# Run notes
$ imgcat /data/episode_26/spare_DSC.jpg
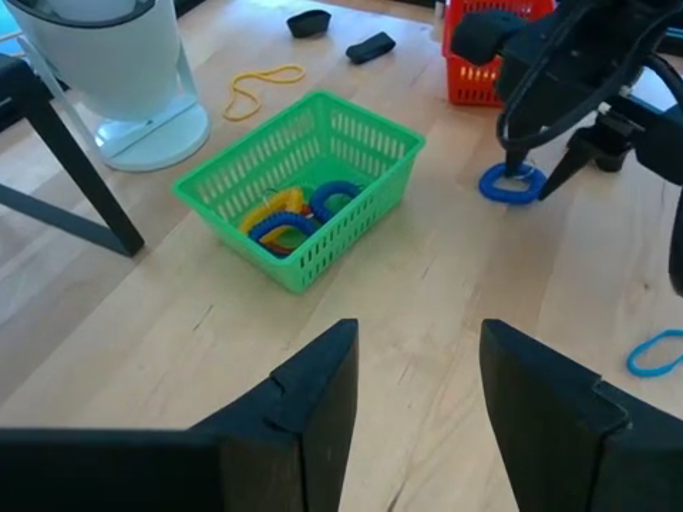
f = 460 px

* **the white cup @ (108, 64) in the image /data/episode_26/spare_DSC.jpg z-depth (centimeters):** 33.9
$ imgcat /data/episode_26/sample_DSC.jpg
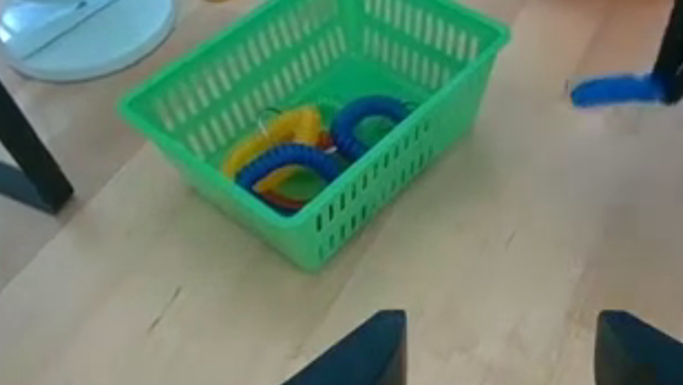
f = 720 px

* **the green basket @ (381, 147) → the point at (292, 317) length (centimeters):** 8.5
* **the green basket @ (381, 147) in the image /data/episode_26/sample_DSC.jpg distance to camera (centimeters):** 29.6
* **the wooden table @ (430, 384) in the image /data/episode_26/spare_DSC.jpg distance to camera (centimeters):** 28.1
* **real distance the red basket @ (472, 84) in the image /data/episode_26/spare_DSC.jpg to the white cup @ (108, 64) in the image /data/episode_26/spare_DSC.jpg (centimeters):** 30.9
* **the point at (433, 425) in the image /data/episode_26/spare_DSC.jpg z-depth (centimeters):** 26.5
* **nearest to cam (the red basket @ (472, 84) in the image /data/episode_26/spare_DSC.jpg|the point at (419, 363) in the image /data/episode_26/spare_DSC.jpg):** point at (419, 363) in the image /data/episode_26/spare_DSC.jpg
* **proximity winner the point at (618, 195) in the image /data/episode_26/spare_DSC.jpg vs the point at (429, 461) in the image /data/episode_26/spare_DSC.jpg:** point at (429, 461) in the image /data/episode_26/spare_DSC.jpg
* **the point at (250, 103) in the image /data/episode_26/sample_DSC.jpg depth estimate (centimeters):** 38.2
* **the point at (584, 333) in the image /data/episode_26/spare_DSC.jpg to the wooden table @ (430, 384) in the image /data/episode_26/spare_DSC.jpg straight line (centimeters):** 11.1
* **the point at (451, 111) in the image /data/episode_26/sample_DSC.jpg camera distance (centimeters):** 34.0
